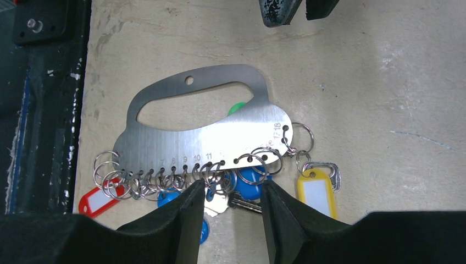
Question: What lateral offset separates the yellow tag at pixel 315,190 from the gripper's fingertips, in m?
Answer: Close to 0.053 m to the right.

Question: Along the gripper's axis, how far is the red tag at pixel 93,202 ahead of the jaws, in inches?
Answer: That'd be 0.6 in.

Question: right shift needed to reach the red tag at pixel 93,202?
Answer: Nope

